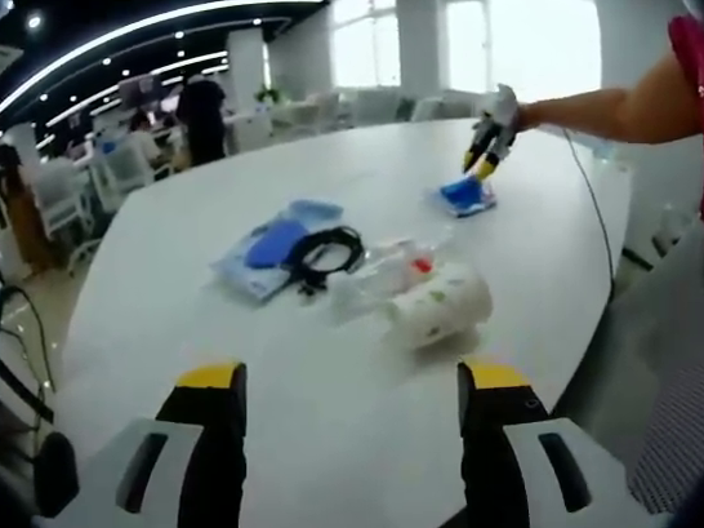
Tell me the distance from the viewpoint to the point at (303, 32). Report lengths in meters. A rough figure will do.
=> 3.88 meters
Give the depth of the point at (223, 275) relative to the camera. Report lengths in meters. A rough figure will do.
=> 0.33 meters
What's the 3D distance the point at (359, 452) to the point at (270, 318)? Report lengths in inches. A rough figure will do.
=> 7 inches
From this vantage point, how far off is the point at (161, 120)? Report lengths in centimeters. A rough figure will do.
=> 242 centimeters
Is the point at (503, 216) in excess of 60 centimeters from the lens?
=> No
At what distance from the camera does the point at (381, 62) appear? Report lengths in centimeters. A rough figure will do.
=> 298 centimeters
